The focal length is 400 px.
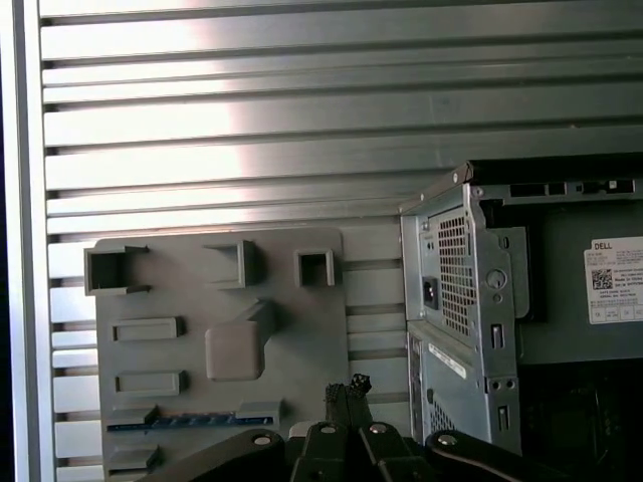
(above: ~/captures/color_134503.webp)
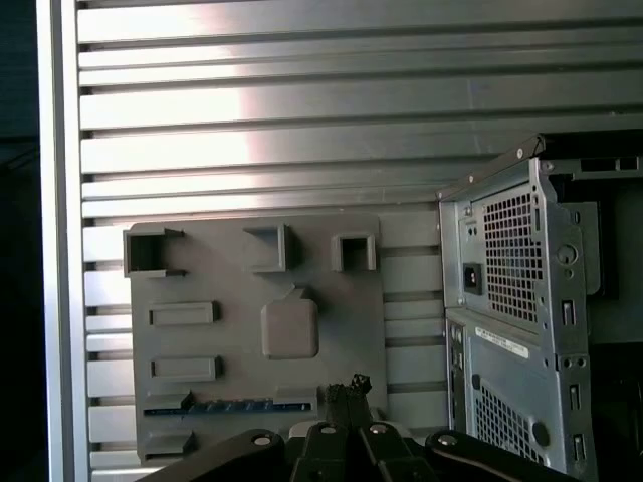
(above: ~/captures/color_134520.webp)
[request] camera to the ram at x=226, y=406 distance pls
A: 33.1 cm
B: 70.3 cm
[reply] A
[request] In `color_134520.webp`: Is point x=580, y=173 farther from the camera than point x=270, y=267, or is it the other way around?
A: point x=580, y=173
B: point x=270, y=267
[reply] B
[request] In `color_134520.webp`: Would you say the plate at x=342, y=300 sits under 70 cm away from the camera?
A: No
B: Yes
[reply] B
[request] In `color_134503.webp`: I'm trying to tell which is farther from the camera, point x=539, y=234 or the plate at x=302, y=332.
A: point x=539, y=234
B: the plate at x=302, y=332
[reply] B
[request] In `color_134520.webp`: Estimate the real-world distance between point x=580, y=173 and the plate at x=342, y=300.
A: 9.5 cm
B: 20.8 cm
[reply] B
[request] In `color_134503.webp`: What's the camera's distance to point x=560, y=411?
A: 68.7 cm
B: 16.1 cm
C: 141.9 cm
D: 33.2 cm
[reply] D
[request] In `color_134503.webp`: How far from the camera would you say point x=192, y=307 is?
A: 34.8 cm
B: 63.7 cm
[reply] A
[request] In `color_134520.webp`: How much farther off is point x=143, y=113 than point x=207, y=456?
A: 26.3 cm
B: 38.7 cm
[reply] A
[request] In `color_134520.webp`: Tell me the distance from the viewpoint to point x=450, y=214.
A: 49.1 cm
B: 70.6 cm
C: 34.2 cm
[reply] C
